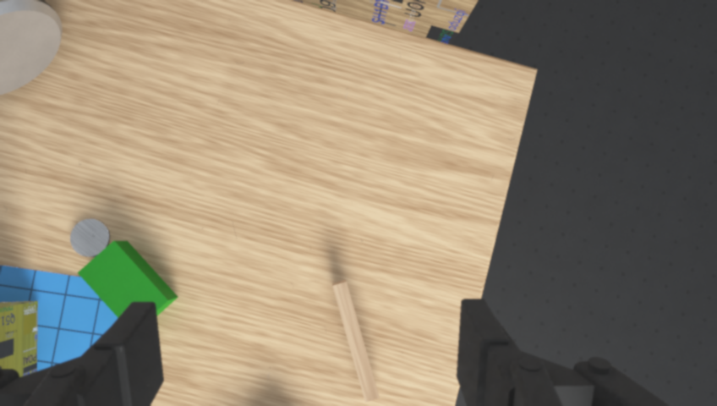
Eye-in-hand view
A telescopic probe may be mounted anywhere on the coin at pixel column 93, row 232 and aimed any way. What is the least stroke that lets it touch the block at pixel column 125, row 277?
roughly 5 mm
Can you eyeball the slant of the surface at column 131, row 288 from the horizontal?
roughly 0°
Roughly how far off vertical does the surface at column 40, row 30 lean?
roughly 0°
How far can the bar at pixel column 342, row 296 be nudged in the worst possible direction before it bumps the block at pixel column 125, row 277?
roughly 98 mm
